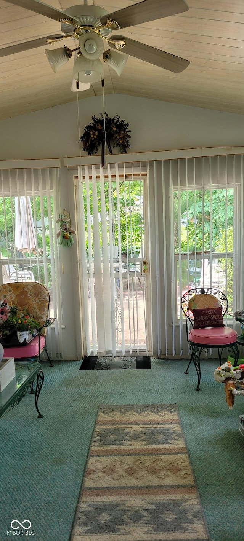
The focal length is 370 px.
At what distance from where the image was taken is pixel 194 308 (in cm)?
377

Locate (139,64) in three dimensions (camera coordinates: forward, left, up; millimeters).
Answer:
(2982, -141, 1646)

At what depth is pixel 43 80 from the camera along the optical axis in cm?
325

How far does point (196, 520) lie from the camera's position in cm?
188

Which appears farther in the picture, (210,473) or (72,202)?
(72,202)

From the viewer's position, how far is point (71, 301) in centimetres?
426

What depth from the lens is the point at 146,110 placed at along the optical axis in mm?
4000

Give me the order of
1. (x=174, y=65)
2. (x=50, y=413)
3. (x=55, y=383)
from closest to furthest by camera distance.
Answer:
(x=174, y=65) < (x=50, y=413) < (x=55, y=383)

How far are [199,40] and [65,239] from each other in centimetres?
231

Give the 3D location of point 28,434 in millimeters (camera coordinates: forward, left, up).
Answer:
(2734, 686, -1203)

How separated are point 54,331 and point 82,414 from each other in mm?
1415

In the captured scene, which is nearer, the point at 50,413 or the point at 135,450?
the point at 135,450

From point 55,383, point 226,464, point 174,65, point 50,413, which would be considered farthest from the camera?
point 55,383

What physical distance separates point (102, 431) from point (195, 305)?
1.62 m

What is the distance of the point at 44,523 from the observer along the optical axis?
6.20 feet

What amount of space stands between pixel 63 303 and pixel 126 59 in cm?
274

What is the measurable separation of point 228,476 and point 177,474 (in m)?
0.30

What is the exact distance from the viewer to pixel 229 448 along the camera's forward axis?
97.7 inches

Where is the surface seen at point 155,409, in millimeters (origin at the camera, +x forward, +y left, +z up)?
(3035, -270, -1131)

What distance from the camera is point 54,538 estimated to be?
5.91 ft

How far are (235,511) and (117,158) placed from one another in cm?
320

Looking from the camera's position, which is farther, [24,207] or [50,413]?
[24,207]

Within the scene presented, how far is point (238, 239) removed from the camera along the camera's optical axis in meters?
4.00
